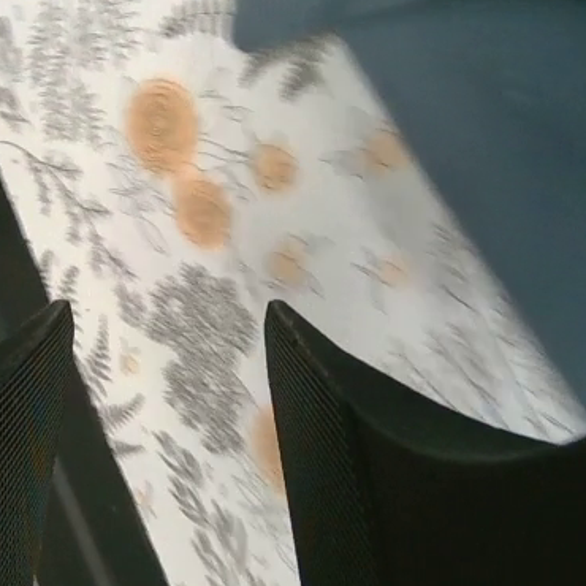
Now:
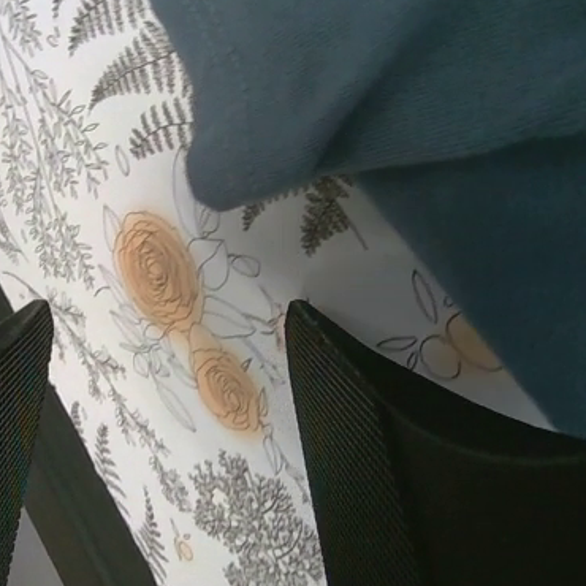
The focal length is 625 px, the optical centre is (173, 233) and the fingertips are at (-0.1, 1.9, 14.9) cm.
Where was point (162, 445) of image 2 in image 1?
[129, 272]
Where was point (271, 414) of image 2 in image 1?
[234, 225]
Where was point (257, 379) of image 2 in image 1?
[230, 199]
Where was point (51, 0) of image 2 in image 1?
out of view
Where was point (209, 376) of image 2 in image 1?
[189, 204]
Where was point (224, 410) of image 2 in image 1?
[195, 230]
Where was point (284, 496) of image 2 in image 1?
[232, 289]
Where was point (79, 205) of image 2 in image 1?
[101, 77]
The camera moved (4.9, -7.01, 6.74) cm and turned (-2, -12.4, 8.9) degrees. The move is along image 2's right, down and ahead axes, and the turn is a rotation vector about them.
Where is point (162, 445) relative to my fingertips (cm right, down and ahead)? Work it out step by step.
Same point in image 1: (129, 272)
Lens distortion: small
With the camera's turn undone = (129, 272) rotated by (2, 12.4, -8.9) degrees = (269, 246)
Parallax in y = 246 - 445 = -199 px
Pixels from centre = 246 - 233 = 13 px
Depth = (focal length × move down - pixels from centre × move ahead) / parallax = (625 × (-7.01) - 13 × 6.74) / (-199) = (-4381.25 - 87.62) / (-199) = -4468.87 / (-199) = 22.5 cm
Right of the camera = (x - centre x) × depth / focal length = (162 - 173) × 22.5 / 625 = -0.4 cm
Down from the camera = (y - centre y) × depth / focal length = (445 - 233) × 22.5 / 625 = 7.6 cm
Offset = (right, down, depth) - fingertips = (-0.4, 7.6, 22.5) - (-0.1, 1.9, 14.9) = (-0.3, 5.7, 7.6) cm
Between the fingers? no
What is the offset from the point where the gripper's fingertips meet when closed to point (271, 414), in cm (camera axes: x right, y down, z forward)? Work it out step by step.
Same point in image 1: (234, 225)
Lens distortion: small
With the camera's turn undone = (234, 225) rotated by (2, 12.4, -8.9) degrees = (372, 182)
Parallax in y = 182 - 414 = -232 px
Pixels from centre = 182 - 233 = -51 px
Depth = (focal length × move down - pixels from centre × move ahead) / parallax = (625 × (-7.01) - (-51) × 6.74) / (-232) = (-4381.25 - (-343.74)) / (-232) = -4037.51 / (-232) = 17.4 cm
Right of the camera = (x - centre x) × depth / focal length = (271 - 173) × 17.4 / 625 = 2.7 cm
Down from the camera = (y - centre y) × depth / focal length = (414 - 233) × 17.4 / 625 = 5.0 cm
Offset = (right, down, depth) - fingertips = (2.7, 5.0, 17.4) - (-0.1, 1.9, 14.9) = (2.8, 3.1, 2.5) cm
Between the fingers? no
